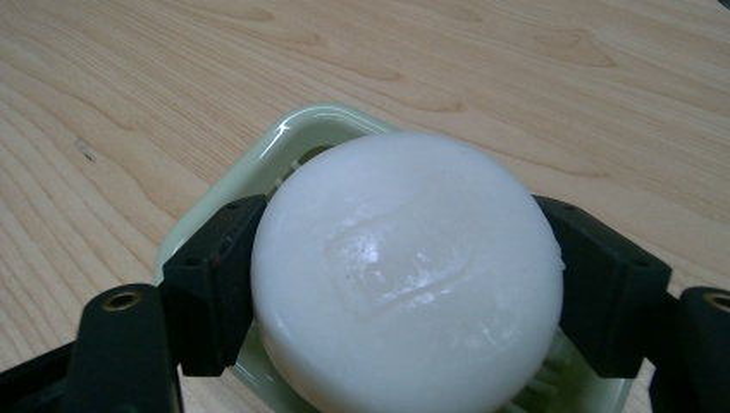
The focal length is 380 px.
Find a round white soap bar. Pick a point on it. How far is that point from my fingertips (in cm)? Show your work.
Where the fingertips would meet: at (394, 228), depth ≈ 11.2 cm
Round white soap bar: at (407, 267), depth ≈ 6.8 cm
Forward = object depth − fingertip depth = 6.8 − 11.2 = -4.4 cm
Right of the fingertips ≈ -0.1 cm
Down from the fingertips ≈ 0.5 cm
Straight-line distance = √(forward² + right² + down²) = √((-4.4)² + (-0.1)² + 0.5²) = 4.4 cm
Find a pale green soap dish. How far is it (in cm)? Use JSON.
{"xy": [302, 143], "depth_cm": 13.0}
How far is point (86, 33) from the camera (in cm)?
21.0
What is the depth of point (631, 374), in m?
0.07
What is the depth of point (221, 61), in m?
0.19
